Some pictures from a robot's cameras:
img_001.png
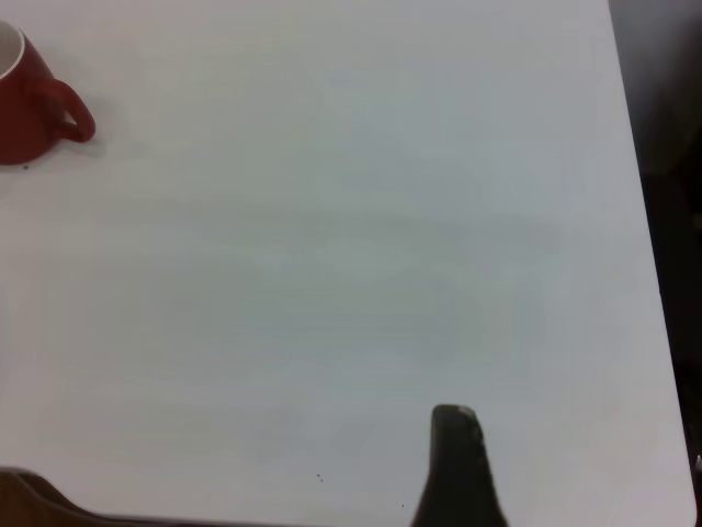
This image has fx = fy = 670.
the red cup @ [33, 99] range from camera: 20.5 inches
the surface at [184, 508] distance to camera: 17.5 inches
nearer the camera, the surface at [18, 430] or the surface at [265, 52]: the surface at [18, 430]
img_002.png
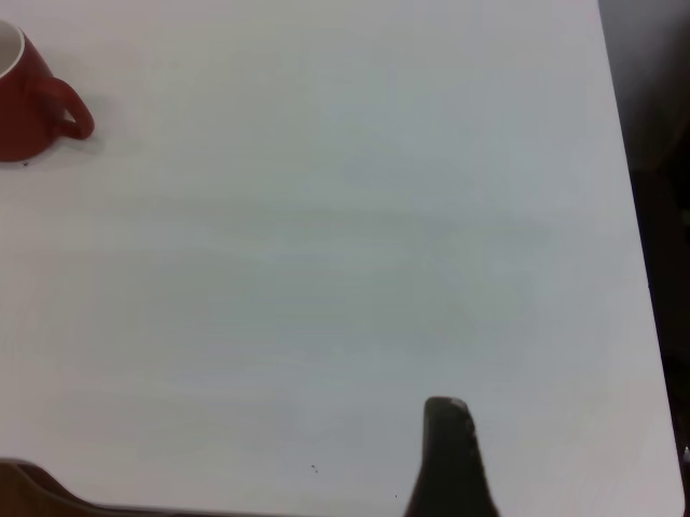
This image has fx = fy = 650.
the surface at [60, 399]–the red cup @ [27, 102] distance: 9.2 inches
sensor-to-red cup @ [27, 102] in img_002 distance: 20.5 inches
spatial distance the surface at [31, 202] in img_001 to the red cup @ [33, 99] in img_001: 3.4 inches
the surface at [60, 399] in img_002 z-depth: 18.7 inches
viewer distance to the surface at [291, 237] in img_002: 21.4 inches
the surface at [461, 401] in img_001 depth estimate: 19.1 inches
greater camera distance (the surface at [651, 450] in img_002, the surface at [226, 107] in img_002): the surface at [226, 107] in img_002
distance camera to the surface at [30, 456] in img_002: 17.9 inches
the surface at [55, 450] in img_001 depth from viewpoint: 18.1 inches
